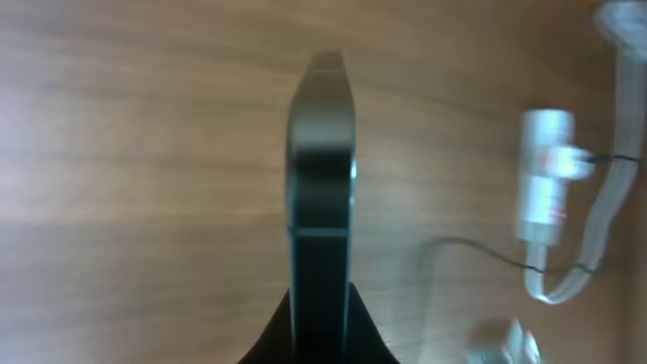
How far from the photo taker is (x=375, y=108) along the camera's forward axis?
14.95 inches

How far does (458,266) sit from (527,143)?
0.226 m

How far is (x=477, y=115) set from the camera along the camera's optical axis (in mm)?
454

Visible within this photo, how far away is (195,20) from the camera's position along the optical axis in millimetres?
291

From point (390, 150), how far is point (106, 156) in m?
0.287

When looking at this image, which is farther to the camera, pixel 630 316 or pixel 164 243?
pixel 630 316

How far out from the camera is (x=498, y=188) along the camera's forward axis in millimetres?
482

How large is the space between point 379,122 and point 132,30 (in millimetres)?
258

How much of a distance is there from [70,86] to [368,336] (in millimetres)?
301

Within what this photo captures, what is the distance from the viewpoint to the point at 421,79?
16.05 inches

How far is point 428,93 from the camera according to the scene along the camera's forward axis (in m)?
0.415

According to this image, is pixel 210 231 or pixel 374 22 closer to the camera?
pixel 210 231

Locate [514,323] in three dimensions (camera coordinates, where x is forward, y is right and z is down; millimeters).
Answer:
(512, 299, 221)

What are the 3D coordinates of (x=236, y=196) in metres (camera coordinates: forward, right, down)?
(0.314, -0.084, 0.013)

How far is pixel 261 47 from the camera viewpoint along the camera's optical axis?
1.044 feet

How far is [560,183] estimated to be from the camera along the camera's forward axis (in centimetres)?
50.6

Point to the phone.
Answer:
[321, 172]

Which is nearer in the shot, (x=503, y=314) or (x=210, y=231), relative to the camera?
(x=210, y=231)
